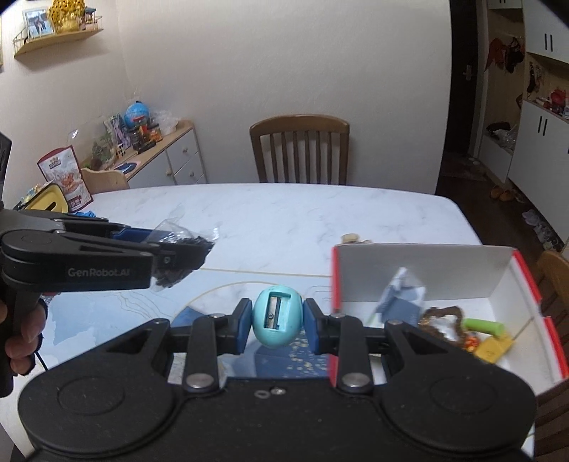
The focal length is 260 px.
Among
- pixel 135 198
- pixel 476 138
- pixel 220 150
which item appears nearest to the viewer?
pixel 135 198

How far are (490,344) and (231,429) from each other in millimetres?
334

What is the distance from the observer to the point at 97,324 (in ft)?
1.231

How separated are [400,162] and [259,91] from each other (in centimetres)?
78.0

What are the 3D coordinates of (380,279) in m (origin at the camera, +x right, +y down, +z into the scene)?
(0.137, 0.050, 0.338)

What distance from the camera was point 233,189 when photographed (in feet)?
2.199

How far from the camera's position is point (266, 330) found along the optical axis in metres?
0.122

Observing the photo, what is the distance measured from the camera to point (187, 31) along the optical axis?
2.931 feet

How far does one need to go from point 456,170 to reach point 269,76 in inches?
85.90

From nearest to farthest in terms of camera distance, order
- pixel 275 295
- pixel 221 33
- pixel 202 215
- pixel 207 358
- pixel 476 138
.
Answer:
1. pixel 207 358
2. pixel 275 295
3. pixel 202 215
4. pixel 221 33
5. pixel 476 138

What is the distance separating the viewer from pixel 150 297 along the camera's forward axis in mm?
418

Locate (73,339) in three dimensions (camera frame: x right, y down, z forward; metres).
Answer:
(-0.373, 0.174, 0.348)

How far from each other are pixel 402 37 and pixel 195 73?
3.219ft

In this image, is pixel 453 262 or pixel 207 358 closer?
pixel 207 358

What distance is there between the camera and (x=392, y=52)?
0.863 meters

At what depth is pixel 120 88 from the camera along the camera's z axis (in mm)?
1015

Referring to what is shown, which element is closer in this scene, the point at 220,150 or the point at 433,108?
the point at 433,108

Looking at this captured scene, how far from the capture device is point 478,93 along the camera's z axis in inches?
74.28

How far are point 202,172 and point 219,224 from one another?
36.77 inches

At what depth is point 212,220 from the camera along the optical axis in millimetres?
575

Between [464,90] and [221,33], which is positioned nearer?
[221,33]

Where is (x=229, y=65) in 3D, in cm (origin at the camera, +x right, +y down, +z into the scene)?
(-22.8, -82.0, 101.2)

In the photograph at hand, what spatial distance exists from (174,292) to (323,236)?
28.9 centimetres
